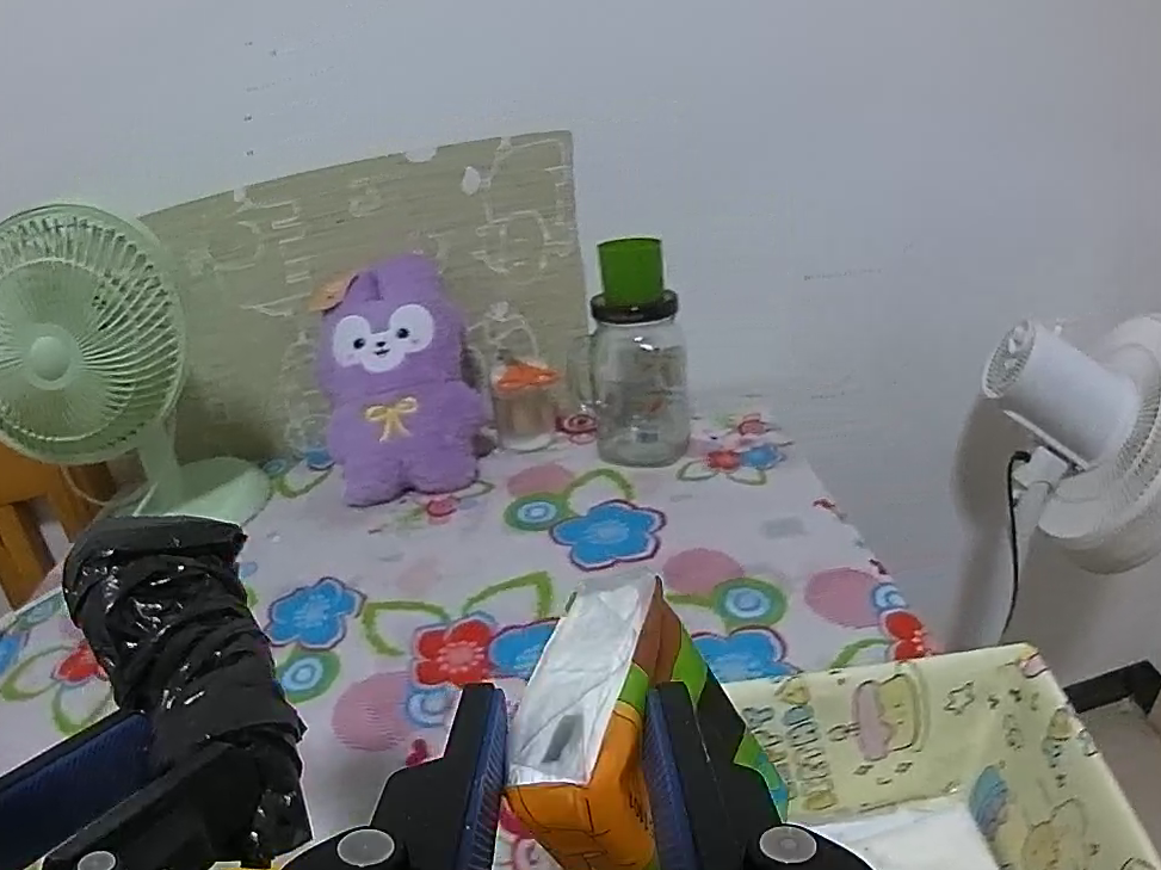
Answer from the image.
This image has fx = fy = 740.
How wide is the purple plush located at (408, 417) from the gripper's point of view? Close to 12.1 cm.
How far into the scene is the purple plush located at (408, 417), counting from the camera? The purple plush located at (408, 417) sits about 59.3 cm away.
